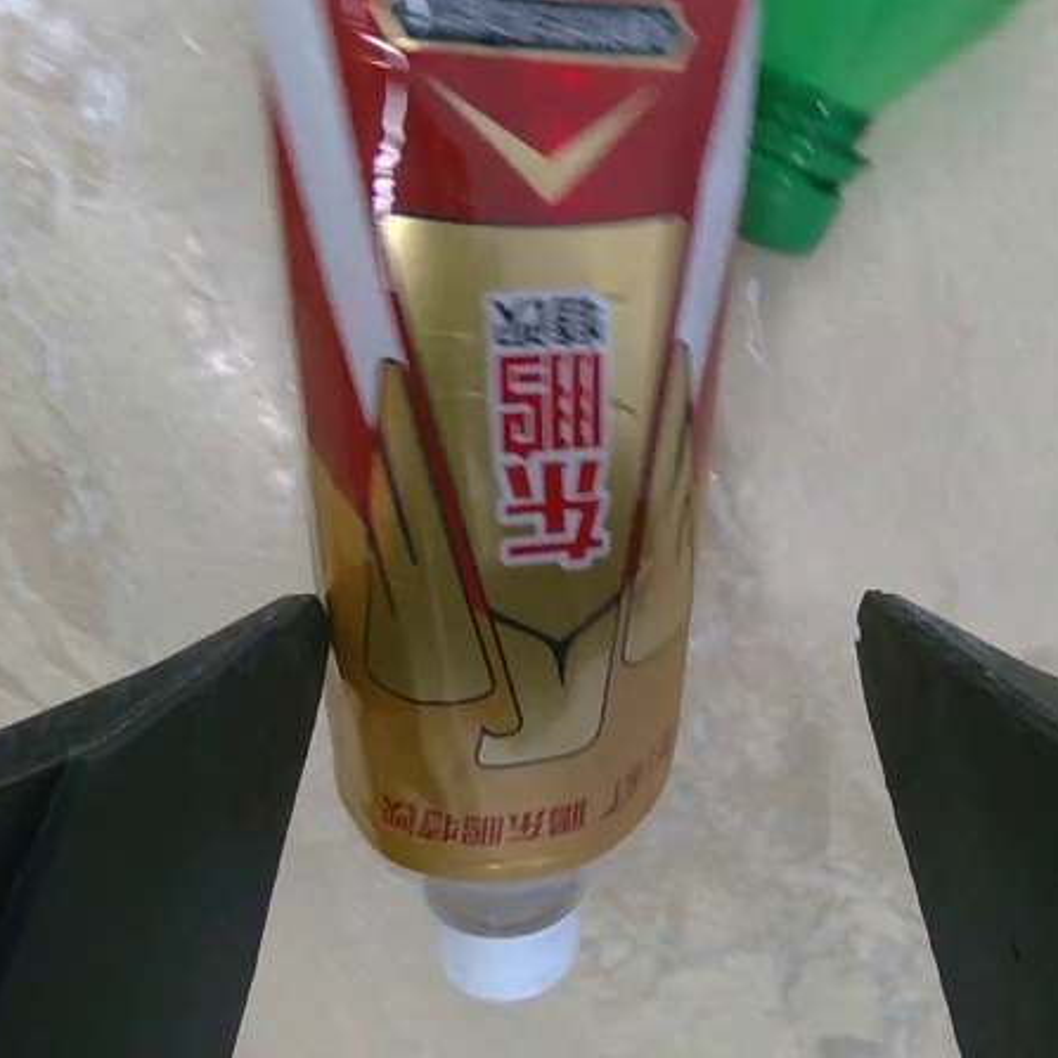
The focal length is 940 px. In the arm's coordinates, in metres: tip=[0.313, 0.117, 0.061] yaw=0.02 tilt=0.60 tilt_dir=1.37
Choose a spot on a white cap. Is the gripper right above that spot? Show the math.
White cap: pixel (498, 969)
Going straight down, the gripper lands at: (589, 616)
Error right in the picture ≈ -0.017 m
Error up in the picture ≈ -0.061 m
Picture right, in the arm's axes = (cos(yaw), sin(yaw)) = (cos(0.02), sin(0.02)) = (1.000, 0.020)
Picture up, in the arm's axes = (-sin(yaw), cos(yaw)) = (-0.020, 1.000)
Move = error right · picture right + error up · picture up = -0.017 · (1.000, 0.020) + (-0.061) · (-0.020, 1.000) = (-0.016, -0.061) m
Target = tip + move = (0.313, 0.117) + (-0.016, -0.061) = (0.297, 0.056) m
Distance to move = √((-0.016)² + (-0.061)²) = 0.063 m
Lined up (within 0.02 m)? 0.063 ≥ 0.02, so no
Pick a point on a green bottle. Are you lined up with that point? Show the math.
Green bottle: pixel (872, 3)
Going straight down, the gripper lands at: (589, 616)
Error right in the picture ≈ 0.043 m
Error up in the picture ≈ 0.092 m
Picture right, in the arm's axes = (cos(yaw), sin(yaw)) = (cos(0.02), sin(0.02)) = (1.000, 0.020)
Picture up, in the arm's axes = (-sin(yaw), cos(yaw)) = (-0.020, 1.000)
Move = error right · picture right + error up · picture up = 0.043 · (1.000, 0.020) + 0.092 · (-0.020, 1.000) = (0.041, 0.093) m
Target = tip + move = (0.313, 0.117) + (0.041, 0.093) = (0.354, 0.210) m
Distance to move = √(0.041² + 0.093²) = 0.102 m
Lined up (within 0.02 m)? 0.102 ≥ 0.02, so no
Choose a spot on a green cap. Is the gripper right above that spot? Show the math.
Green cap: pixel (786, 207)
Going straight down, the gripper lands at: (589, 616)
Error right in the picture ≈ 0.036 m
Error up in the picture ≈ 0.063 m
Picture right, in the arm's axes = (cos(yaw), sin(yaw)) = (cos(0.02), sin(0.02)) = (1.000, 0.020)
Picture up, in the arm's axes = (-sin(yaw), cos(yaw)) = (-0.020, 1.000)
Move = error right · picture right + error up · picture up = 0.036 · (1.000, 0.020) + 0.063 · (-0.020, 1.000) = (0.035, 0.064) m
Target = tip + move = (0.313, 0.117) + (0.035, 0.064) = (0.348, 0.181) m
Distance to move = √(0.035² + 0.064²) = 0.073 m
Lined up (within 0.02 m)? 0.073 ≥ 0.02, so no
